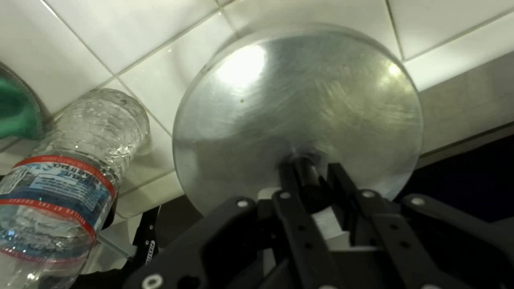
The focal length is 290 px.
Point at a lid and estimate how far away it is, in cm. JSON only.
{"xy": [297, 100], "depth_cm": 15.6}
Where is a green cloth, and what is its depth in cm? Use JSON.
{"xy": [16, 108], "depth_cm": 26.7}
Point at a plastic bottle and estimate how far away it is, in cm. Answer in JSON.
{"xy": [60, 193], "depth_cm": 17.8}
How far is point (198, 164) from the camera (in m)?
0.179
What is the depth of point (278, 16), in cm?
22.7
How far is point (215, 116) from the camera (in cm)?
16.1
